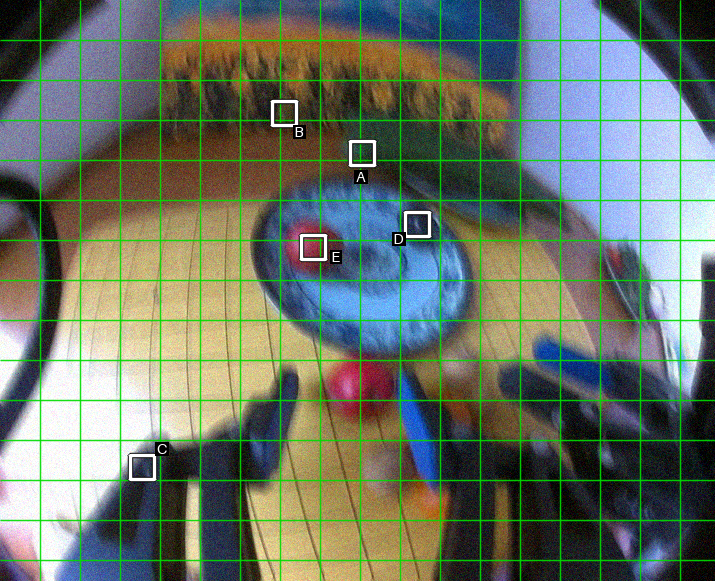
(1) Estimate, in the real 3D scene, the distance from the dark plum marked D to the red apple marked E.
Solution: 3.1 inches
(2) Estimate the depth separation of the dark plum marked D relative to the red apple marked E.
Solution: 1.4 inches
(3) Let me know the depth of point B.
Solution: 10.2 inches
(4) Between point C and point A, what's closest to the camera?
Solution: point C
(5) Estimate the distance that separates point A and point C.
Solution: 9.1 inches
